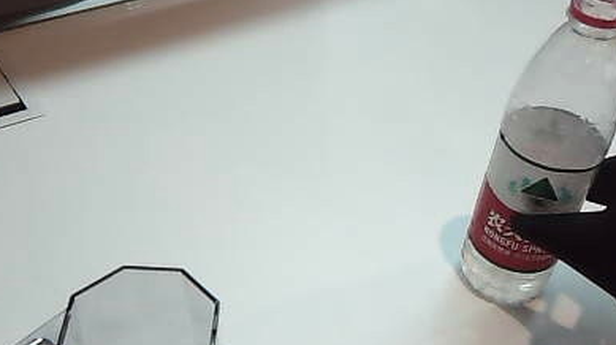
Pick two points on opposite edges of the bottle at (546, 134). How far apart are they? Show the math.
True size ~ 6.1 cm
Edges: (502, 120), (604, 154)
Size in pixels = sqrt((604 - 502)**2 + (154 - 120)**2) = 108 px
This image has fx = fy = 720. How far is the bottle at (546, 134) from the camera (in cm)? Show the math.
Distance = focal length * true size / size in pixels = 720 * 6.1 / 108 = 40.7 cm
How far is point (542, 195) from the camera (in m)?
0.432
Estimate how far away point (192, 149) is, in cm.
61.8
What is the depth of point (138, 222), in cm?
55.3
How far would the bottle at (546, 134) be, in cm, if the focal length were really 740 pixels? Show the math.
Distance = focal length * true size / size in pixels = 740 * 6.1 / 108 = 41.8 cm
